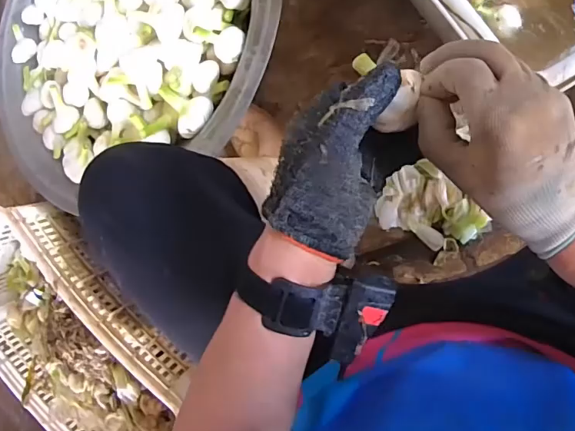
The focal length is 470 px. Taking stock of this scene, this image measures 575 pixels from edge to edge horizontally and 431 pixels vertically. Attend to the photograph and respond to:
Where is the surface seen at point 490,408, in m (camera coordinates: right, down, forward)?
(0.109, 0.114, 0.237)

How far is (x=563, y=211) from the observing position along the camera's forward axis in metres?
0.243

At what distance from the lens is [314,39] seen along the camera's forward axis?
852 mm

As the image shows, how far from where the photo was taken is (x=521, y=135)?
0.224 m

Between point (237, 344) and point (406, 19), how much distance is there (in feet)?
2.281

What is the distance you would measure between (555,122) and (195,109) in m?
0.630

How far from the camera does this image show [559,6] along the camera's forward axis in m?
0.459

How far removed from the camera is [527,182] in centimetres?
23.5

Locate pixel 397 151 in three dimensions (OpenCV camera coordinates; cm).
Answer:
(7.9, -4.7, 33.4)

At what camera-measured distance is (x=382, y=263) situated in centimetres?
83.4

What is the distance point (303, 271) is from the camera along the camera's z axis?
0.300 metres

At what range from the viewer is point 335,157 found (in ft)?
0.907

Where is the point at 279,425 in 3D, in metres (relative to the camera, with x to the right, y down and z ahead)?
(-0.014, 0.148, 0.315)

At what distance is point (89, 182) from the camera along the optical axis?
0.465 meters
